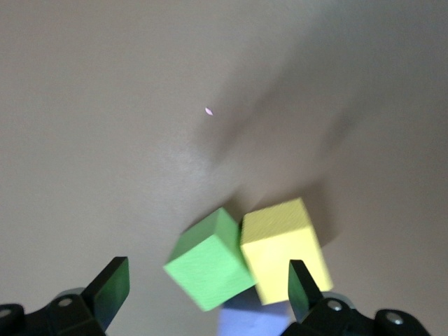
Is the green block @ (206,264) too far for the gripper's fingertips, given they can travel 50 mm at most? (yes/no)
Yes
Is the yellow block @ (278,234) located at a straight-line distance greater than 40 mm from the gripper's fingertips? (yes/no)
Yes
